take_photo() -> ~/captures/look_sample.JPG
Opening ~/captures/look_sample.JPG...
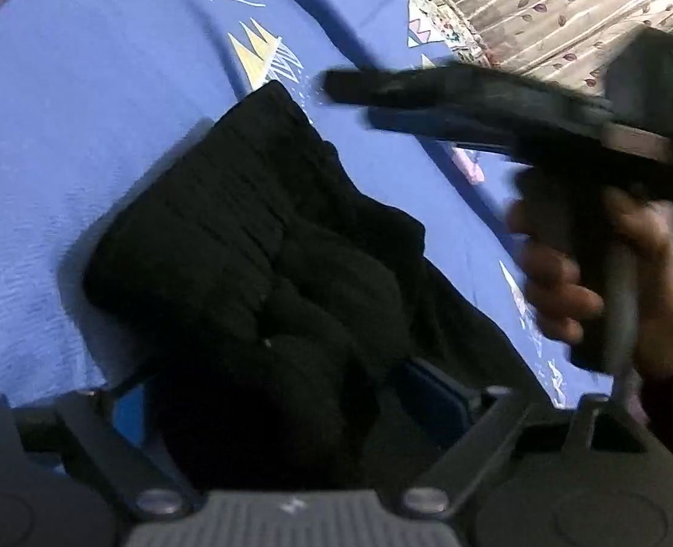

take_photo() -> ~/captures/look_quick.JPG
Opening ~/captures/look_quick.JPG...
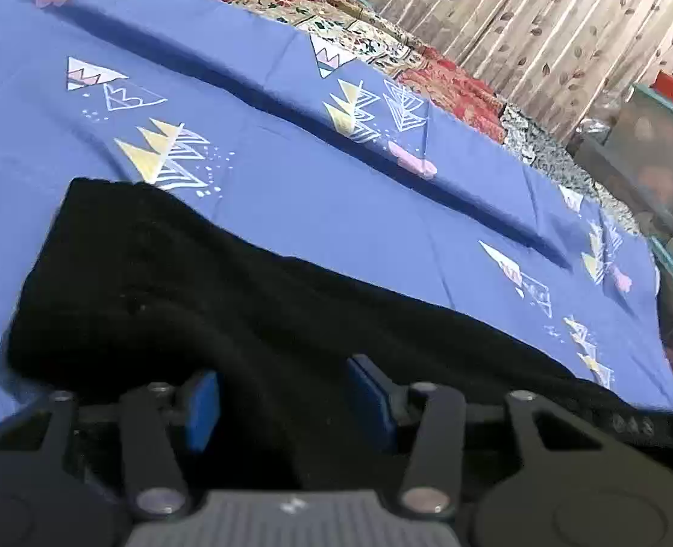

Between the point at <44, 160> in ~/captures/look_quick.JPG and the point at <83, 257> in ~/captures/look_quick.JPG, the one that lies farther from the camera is the point at <44, 160> in ~/captures/look_quick.JPG.
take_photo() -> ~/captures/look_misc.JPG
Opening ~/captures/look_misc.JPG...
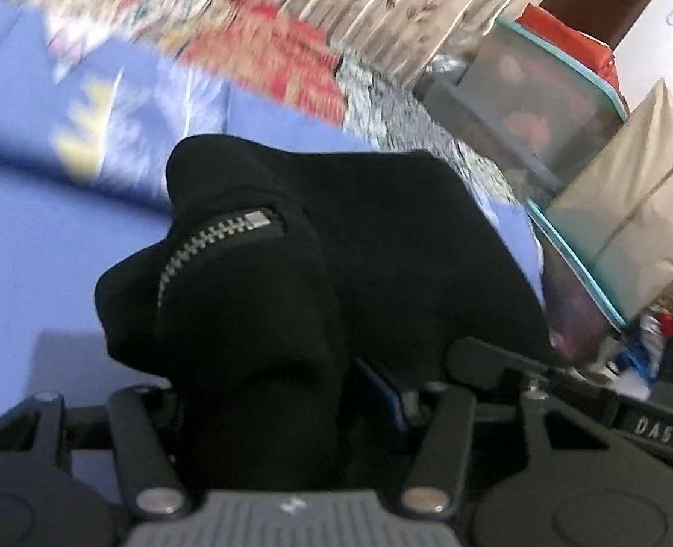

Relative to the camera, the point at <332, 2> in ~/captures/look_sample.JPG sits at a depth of 47.9 cm.
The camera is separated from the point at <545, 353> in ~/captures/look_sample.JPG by 61.9 cm.
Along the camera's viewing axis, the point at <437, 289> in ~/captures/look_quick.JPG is 46.4 cm out.
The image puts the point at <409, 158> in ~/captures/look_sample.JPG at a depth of 50.5 cm.
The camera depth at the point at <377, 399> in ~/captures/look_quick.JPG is 11.1 cm.
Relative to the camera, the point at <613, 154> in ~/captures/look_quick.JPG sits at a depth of 127.9 cm.
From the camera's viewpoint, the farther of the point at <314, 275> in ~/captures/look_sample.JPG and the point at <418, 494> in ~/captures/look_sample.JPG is the point at <314, 275> in ~/captures/look_sample.JPG.
